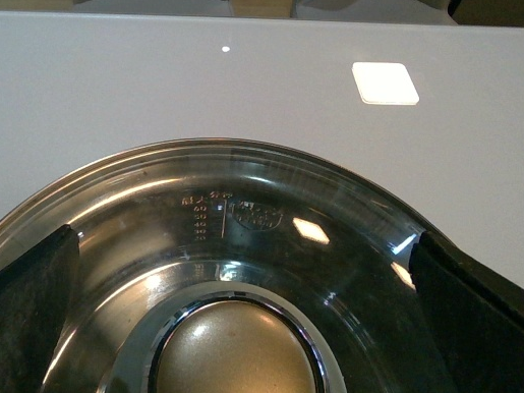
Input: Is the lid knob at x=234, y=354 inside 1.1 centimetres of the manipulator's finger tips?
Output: No
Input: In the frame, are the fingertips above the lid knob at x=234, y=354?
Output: Yes
